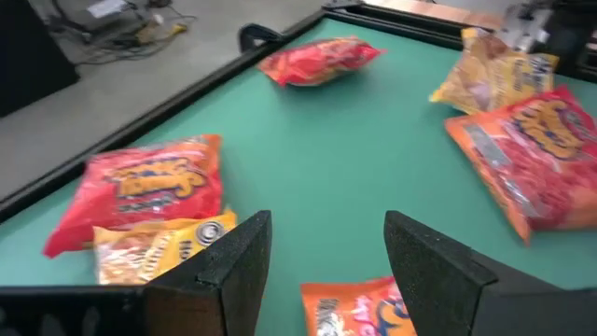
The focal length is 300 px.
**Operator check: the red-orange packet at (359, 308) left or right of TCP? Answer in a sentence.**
The red-orange packet at (359, 308) is positioned to the gripper's right.

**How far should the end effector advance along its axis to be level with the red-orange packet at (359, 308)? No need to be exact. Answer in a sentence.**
Ignoring sideways offset, the red-orange packet at (359, 308) is ahead of the fingertips along the gripper's pointing direction by 5 cm.

